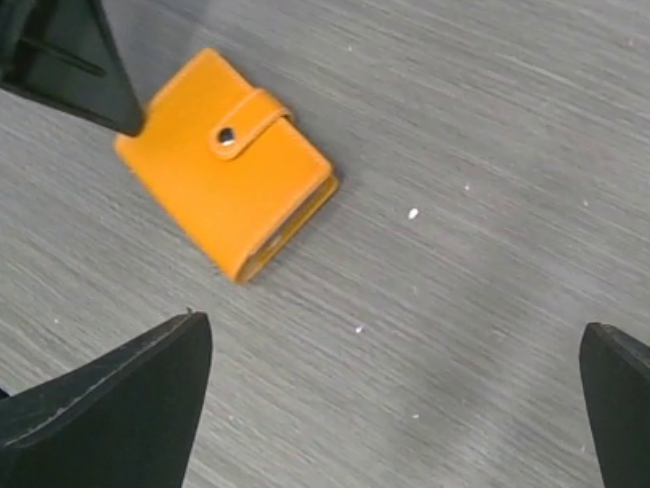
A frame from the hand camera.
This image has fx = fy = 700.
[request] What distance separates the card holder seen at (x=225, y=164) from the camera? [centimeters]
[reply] Approximately 34.0 cm
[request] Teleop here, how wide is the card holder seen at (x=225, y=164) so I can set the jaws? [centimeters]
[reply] Approximately 10.2 cm
